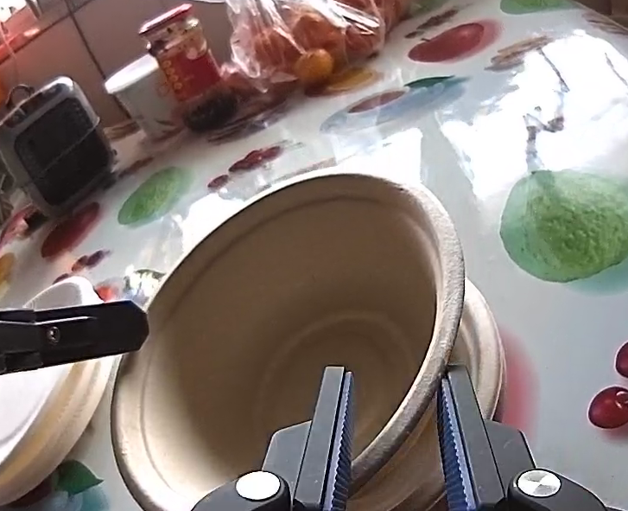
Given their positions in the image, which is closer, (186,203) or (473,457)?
(473,457)

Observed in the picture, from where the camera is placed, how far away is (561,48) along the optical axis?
0.379 metres

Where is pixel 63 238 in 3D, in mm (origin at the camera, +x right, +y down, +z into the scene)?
(-270, -17, 526)

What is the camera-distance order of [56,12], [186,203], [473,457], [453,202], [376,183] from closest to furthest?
[473,457] → [376,183] → [453,202] → [186,203] → [56,12]

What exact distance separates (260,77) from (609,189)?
1.305 feet

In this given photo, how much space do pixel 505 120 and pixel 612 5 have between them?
548 mm

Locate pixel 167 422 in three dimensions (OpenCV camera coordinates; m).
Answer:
(-0.053, 0.058, 0.176)

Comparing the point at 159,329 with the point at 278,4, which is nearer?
the point at 159,329

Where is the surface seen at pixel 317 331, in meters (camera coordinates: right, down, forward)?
(0.001, 0.029, 0.202)

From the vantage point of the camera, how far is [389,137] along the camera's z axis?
39.0 cm

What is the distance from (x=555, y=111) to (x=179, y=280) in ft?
0.876

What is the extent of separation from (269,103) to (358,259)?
406 millimetres

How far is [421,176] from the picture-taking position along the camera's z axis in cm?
33.4

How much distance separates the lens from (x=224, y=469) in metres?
0.168

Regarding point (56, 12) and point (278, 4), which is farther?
point (56, 12)

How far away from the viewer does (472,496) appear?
7.6cm

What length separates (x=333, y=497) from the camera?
0.080 meters

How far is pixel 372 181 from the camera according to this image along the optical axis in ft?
0.584

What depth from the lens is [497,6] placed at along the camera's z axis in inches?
19.68

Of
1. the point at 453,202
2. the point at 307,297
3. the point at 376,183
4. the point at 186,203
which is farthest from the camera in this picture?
the point at 186,203

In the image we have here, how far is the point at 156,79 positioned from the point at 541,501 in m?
0.597

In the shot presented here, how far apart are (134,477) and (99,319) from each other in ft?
0.185

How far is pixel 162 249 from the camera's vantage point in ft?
1.332
